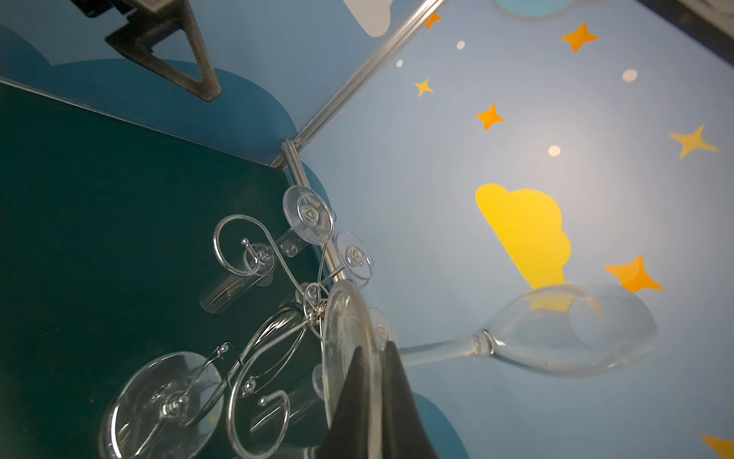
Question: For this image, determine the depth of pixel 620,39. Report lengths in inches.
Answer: I'd estimate 20.1 in.

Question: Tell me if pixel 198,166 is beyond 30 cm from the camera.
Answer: yes

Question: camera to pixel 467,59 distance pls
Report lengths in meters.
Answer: It's roughly 0.671 m from the lens.

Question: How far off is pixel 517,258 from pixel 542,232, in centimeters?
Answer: Best guess: 7.0 cm.

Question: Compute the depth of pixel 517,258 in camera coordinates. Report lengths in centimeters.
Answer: 55.9 cm or so.

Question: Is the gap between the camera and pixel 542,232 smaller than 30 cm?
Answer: no

